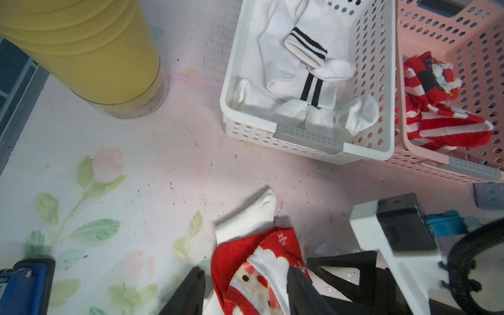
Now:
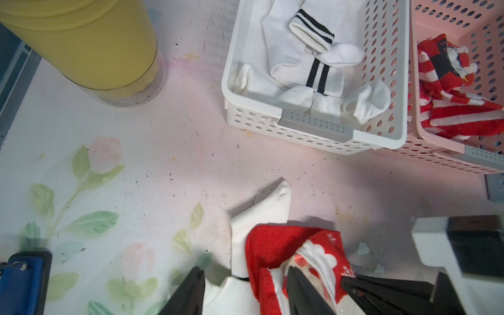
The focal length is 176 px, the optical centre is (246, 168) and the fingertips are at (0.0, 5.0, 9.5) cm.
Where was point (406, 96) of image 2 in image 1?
[393, 110]
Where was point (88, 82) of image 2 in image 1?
[94, 98]
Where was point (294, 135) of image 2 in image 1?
[289, 146]
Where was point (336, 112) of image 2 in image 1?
[329, 124]
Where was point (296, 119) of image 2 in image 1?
[289, 132]
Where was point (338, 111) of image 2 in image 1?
[331, 123]
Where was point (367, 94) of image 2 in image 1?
[358, 108]
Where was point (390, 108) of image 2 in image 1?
[379, 121]
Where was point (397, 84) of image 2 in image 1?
[384, 99]
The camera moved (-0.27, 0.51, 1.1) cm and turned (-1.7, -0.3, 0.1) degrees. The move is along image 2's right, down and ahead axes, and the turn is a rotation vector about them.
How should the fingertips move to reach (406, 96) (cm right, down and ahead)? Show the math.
In image 1: (393, 110)
Lens distortion: small
Without the rotation = (393, 110) rotated by (1.7, 0.3, -0.1) degrees = (396, 104)
Parallax in x = 396 - 406 = -10 px
Pixels from centre = 396 - 246 = 150 px
Depth = (focal length · move right - pixels from centre · move ahead) / parallax = (176 · (-0.27) - 150 · 1.1) / (-10) = (-47.52 - 165) / (-10) = -212.52 / (-10) = 21.3 cm
Right of the camera ≈ 19.4 cm
Down from the camera ≈ -8.2 cm
Offset = (right, down, depth) - fingertips = (19.4, -8.2, 21.3) - (0.0, 5.0, 9.5) = (19.4, -13.2, 11.8) cm
Between the fingers? no
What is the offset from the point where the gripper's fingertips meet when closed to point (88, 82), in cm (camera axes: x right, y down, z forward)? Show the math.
In image 1: (94, 98)
Lens distortion: small
Without the rotation = (94, 98) rotated by (1.7, 0.3, -0.1) degrees = (94, 92)
Parallax in y = 92 - 82 = 10 px
Pixels from centre = 92 - 168 = -76 px
Depth = (focal length · move down - pixels from centre · move ahead) / parallax = (176 · 0.51 - (-76) · 1.1) / 10 = (89.76 - (-83.6)) / 10 = 173.36 / 10 = 17.3 cm
Right of the camera ≈ -15.5 cm
Down from the camera ≈ -7.9 cm
Offset = (right, down, depth) - fingertips = (-15.5, -7.9, 17.3) - (0.0, 5.0, 9.5) = (-15.5, -12.9, 7.8) cm
Between the fingers? no
